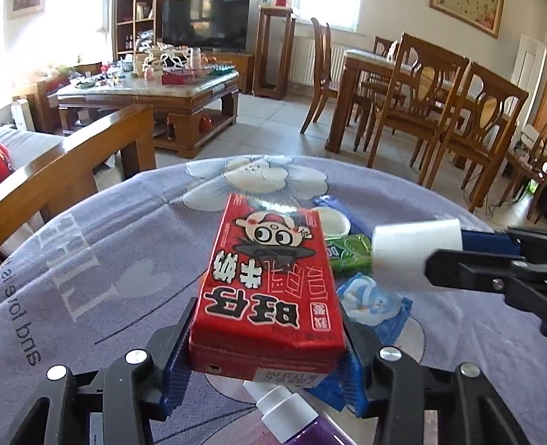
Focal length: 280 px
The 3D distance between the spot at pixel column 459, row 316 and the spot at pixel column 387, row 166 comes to 200 centimetres.
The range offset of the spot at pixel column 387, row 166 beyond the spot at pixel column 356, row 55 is 41 centimetres.
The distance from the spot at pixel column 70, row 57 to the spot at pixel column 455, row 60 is 386 centimetres.
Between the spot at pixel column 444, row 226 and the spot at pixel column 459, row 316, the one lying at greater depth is the spot at pixel column 459, row 316.
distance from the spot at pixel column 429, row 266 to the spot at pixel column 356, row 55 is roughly 189 centimetres
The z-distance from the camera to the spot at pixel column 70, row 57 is 235 centimetres.
